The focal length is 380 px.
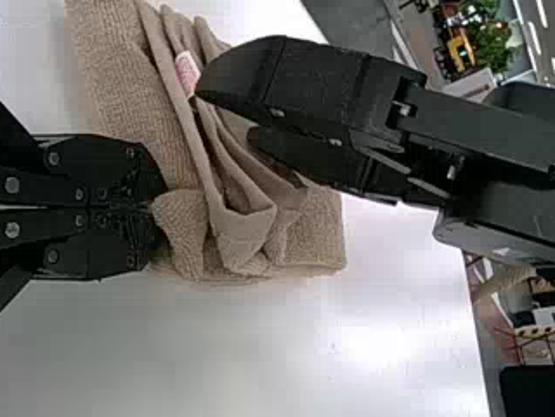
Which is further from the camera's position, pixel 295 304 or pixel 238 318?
pixel 295 304

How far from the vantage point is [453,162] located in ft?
0.465

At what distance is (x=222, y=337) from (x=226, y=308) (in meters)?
0.020

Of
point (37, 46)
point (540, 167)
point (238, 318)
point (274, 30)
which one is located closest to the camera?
point (540, 167)

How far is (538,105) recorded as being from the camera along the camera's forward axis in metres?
0.130

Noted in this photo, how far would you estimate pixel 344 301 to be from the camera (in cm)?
37.6

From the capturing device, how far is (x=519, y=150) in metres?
0.120

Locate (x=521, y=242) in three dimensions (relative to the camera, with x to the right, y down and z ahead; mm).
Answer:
(88, 12, 131)

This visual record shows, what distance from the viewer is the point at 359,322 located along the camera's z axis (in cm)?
38.8

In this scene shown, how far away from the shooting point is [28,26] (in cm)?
20.9

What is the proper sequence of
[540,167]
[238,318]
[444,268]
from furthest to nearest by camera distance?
[444,268], [238,318], [540,167]

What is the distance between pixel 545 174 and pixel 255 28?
1.190 ft

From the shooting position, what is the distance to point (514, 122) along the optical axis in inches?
4.78

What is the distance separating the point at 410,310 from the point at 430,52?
8797mm

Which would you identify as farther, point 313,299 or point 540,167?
point 313,299

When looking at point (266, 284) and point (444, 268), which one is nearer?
point (266, 284)

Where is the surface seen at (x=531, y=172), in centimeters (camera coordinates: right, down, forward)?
(8.6, -1.2, 12.2)

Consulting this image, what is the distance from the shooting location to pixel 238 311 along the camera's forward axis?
0.265m

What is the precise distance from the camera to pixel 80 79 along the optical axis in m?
0.226

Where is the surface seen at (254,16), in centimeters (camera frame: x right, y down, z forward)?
(-2.6, -21.3, 41.6)

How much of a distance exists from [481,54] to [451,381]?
34.165ft

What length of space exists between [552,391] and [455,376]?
4372mm

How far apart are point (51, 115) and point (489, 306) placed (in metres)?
6.076
